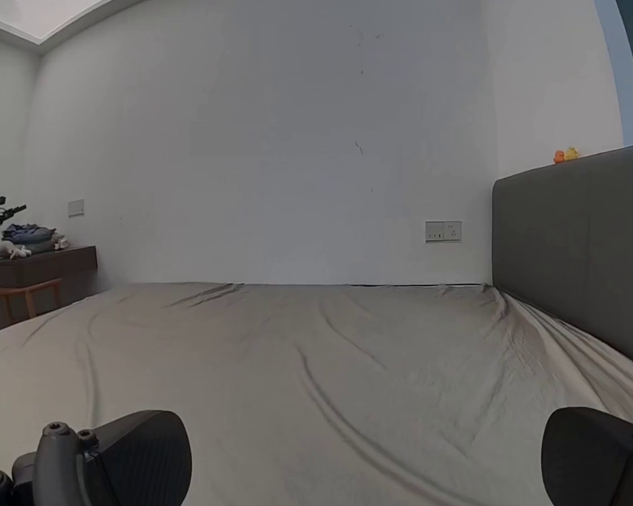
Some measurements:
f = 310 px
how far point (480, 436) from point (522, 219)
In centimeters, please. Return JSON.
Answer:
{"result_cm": 90.8}
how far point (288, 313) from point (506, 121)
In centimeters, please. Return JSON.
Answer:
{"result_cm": 123.7}
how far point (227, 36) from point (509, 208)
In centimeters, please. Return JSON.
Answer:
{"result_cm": 165.0}
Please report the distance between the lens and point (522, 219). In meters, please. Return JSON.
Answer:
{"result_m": 0.987}
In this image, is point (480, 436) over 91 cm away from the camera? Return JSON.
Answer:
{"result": false}
